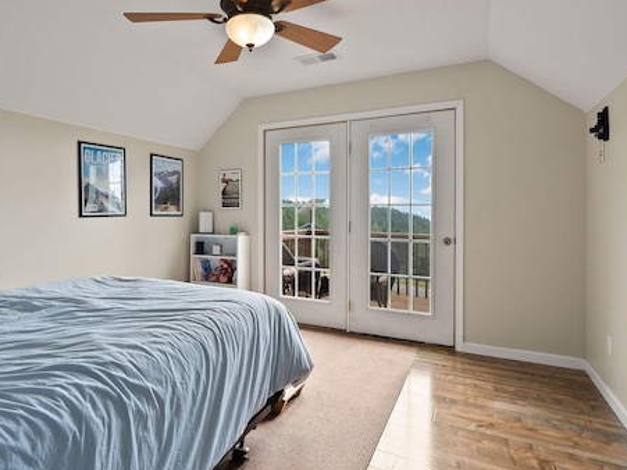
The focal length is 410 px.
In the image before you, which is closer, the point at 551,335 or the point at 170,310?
the point at 170,310

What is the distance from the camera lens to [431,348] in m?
3.75

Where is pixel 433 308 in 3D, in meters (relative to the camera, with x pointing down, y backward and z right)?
(0.64, -3.80, 1.04)

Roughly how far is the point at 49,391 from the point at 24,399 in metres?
0.06

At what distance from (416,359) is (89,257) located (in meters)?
2.92

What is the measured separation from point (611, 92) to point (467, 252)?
150 centimetres

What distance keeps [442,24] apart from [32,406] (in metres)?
3.09

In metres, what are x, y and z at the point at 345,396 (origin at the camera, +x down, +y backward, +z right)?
(1.05, -2.73, 0.19)

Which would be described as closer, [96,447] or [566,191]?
[96,447]

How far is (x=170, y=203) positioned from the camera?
4.28 m

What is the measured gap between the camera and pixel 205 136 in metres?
4.53

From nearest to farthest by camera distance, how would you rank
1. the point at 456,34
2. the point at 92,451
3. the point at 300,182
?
the point at 92,451, the point at 456,34, the point at 300,182

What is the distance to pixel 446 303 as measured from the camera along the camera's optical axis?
148 inches

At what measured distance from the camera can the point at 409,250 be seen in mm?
3867

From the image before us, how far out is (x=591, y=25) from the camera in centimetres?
221

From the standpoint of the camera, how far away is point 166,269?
4.28 m

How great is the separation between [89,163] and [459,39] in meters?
3.17

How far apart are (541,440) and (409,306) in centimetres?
164

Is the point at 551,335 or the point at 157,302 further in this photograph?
the point at 551,335

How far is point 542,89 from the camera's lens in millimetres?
3354

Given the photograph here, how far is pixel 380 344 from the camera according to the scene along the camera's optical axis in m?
3.80

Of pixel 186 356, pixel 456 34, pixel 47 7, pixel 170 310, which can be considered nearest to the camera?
pixel 186 356

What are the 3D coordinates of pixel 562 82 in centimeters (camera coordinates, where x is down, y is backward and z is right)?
(-108, -303, 174)
